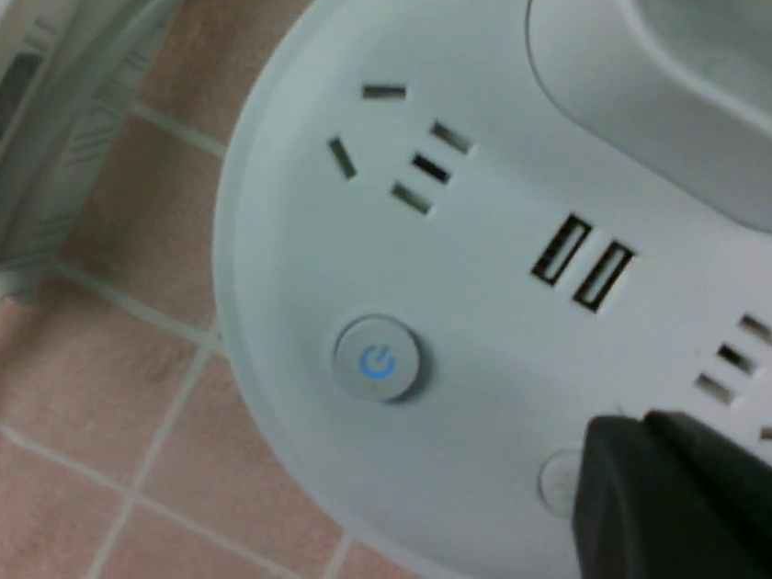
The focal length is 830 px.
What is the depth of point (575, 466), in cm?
15.0
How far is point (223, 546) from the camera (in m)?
0.19
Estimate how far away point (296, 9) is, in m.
0.18
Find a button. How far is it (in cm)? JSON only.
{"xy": [378, 357], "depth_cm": 15.0}
